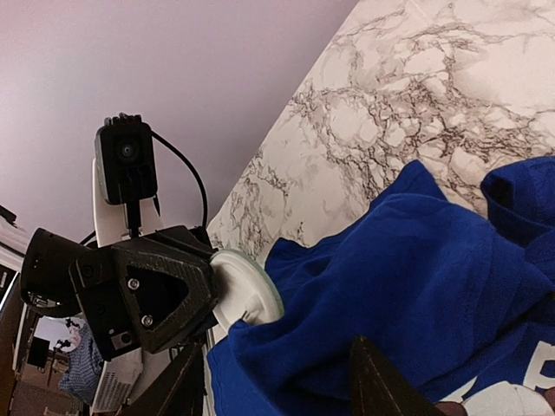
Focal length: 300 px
[INFO] pixel 479,113 z-depth: 19.7 centimetres
[INFO] pixel 486,31 to pixel 530,190 depth separation: 7.7 centimetres
[INFO] estimated depth of pixel 216,158: 61.2 centimetres
[INFO] camera proximity pixel 486,178 vs pixel 390,34: pixel 486,178
